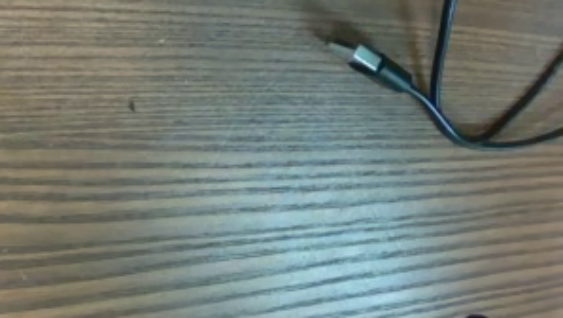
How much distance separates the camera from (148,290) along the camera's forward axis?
0.666ft

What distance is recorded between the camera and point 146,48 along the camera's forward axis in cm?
16.7

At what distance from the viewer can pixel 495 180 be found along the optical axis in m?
0.272

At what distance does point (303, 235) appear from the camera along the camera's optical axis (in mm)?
228

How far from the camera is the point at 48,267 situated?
0.180 m

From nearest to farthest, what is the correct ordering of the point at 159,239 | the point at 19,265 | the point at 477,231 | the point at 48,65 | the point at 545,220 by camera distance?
1. the point at 48,65
2. the point at 19,265
3. the point at 159,239
4. the point at 477,231
5. the point at 545,220

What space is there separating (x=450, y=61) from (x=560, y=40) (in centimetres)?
5.7

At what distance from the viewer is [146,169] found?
0.600ft

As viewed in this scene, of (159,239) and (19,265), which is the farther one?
(159,239)

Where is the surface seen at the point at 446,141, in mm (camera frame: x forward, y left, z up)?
(246, -63, 7)

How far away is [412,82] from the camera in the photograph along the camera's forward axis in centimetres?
21.7

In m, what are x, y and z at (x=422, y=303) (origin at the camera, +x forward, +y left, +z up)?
(0.283, -0.060, -0.063)

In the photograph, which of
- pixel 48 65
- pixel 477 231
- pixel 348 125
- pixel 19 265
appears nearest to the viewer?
pixel 48 65

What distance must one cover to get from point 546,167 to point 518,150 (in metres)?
0.024

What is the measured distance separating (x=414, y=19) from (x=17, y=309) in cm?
15.9

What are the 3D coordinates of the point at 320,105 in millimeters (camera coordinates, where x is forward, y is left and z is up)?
(207, -12, 18)

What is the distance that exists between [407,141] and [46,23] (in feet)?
0.456

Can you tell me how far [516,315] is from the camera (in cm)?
32.8

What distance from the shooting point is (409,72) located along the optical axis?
219 mm

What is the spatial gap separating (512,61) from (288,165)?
0.101 metres

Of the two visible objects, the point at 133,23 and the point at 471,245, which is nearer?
the point at 133,23

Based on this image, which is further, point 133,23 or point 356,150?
point 356,150
